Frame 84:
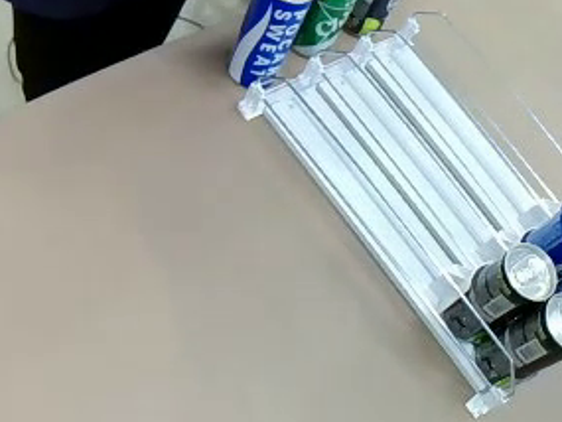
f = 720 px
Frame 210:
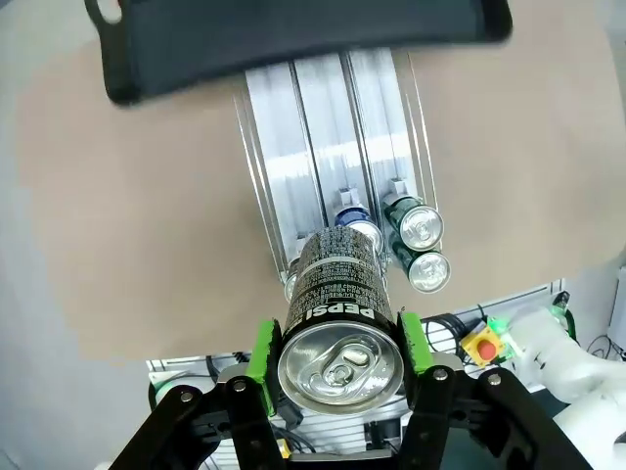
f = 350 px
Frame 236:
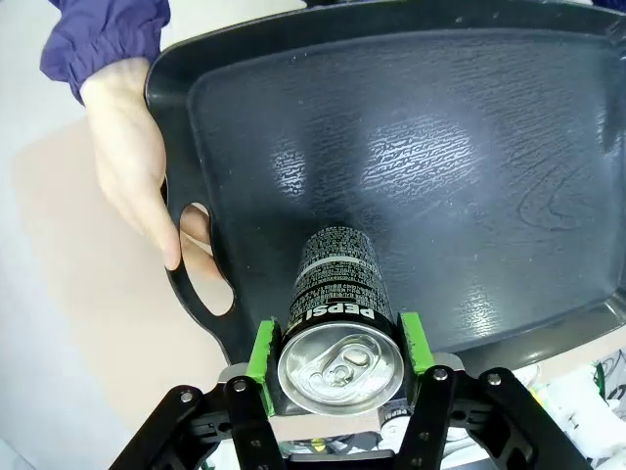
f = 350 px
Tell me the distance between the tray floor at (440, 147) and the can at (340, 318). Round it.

7 inches

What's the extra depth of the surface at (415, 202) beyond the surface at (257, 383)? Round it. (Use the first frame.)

5 inches

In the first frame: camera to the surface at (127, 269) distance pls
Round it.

24 inches

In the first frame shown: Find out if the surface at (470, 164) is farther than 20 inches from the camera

yes

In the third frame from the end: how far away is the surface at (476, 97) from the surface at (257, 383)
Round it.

17 inches

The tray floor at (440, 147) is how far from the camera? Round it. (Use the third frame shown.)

9 inches

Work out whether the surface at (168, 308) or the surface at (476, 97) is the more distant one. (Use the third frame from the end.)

the surface at (476, 97)

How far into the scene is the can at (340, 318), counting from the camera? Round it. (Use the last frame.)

5 inches

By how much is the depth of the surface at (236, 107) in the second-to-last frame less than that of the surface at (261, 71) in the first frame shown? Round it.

8 inches

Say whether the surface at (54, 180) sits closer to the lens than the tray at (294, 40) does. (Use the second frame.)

no

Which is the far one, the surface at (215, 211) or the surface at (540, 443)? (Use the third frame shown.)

the surface at (215, 211)

